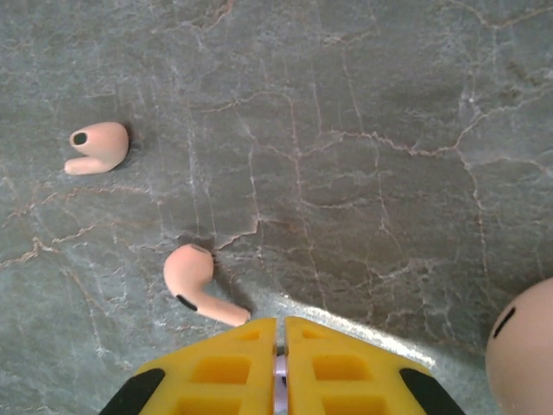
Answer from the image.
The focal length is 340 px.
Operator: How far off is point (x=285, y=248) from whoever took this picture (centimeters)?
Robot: about 10.3 cm
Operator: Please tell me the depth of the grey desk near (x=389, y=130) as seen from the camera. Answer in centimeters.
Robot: about 8.6 cm
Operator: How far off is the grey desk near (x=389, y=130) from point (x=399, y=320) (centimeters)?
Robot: about 5.3 cm
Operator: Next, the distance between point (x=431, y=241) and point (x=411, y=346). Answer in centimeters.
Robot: about 3.2 cm
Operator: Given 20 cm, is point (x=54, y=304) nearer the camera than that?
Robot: yes
